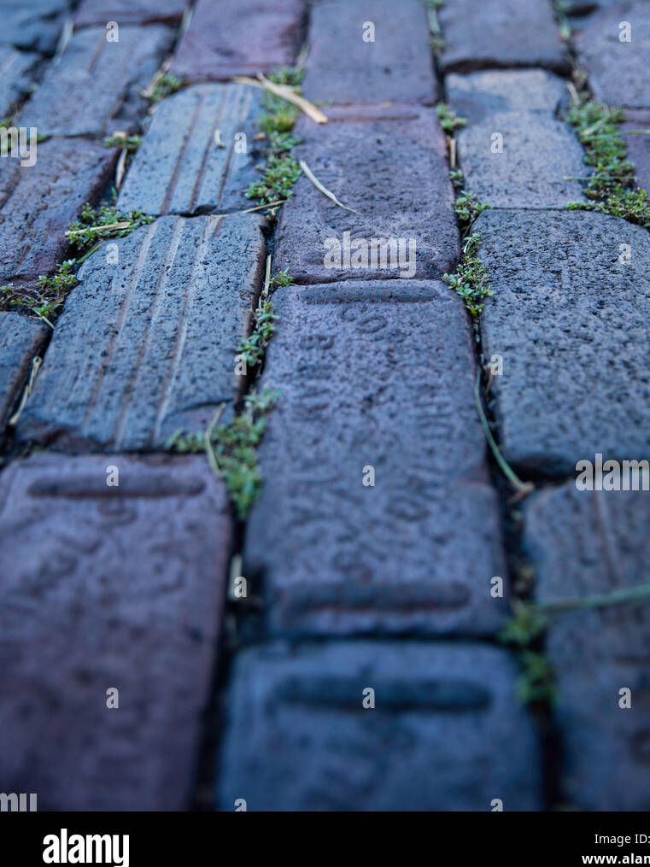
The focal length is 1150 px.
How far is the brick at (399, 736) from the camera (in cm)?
49.2
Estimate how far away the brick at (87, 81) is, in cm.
80.2
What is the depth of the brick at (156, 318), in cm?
61.7
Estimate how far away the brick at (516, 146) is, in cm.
74.1
